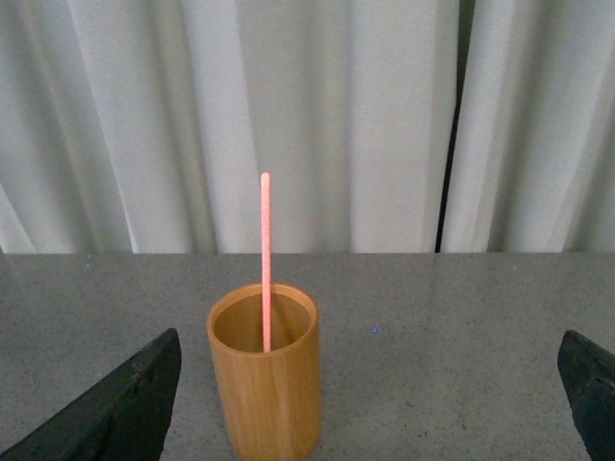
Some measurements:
- If I drew a straight line from the holder at [266, 376] to the point at [369, 229], how long would it be? In centimetres, please.
- around 36.1 cm
- Who is nearer to the camera, the point at [369, 229] or the holder at [266, 376]?
- the holder at [266, 376]
- Depth of the point at [497, 42] from the viewer? In centimetres, please.
- around 49.8 cm
- I'd like the distance from the camera to the point at [157, 47]. In centimetres, please.
- around 54.7 cm
- Find the distance between the point at [604, 276] and the camera. In centimetres, please.
- around 57.9 cm
